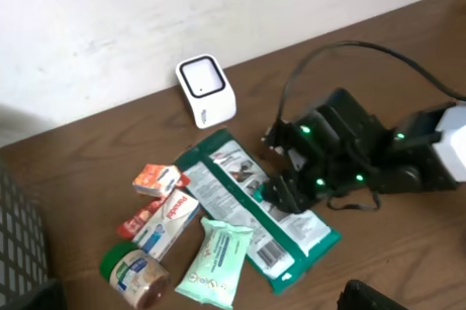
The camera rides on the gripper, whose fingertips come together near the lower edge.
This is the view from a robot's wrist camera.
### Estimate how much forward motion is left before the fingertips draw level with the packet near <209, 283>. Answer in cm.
29.1 cm

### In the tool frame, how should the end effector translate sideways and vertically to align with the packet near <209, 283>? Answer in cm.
right by 1.4 cm and down by 26.8 cm

